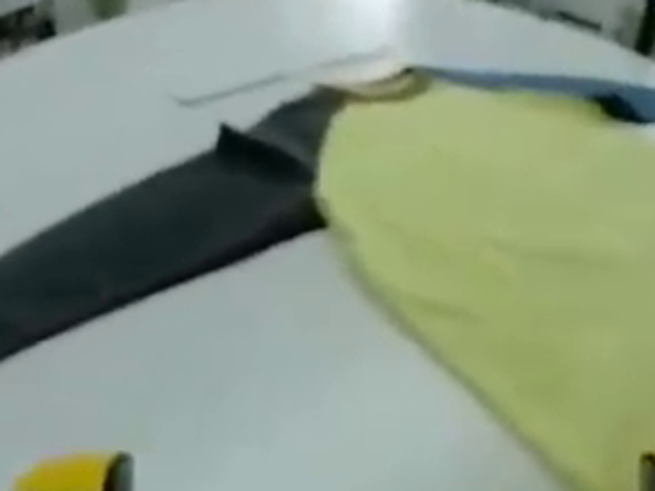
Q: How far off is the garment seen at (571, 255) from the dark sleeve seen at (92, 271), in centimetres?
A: roughly 30.1cm
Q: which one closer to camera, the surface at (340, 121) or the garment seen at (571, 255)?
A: The garment seen at (571, 255), it seems.
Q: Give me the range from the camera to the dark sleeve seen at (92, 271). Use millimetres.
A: The dark sleeve seen at (92, 271) sits about 277mm away.
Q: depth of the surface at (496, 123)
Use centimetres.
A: The depth is 41.8cm.
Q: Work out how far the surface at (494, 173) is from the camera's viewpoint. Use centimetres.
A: Close to 35.0cm.
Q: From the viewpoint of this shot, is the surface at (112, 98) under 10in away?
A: no
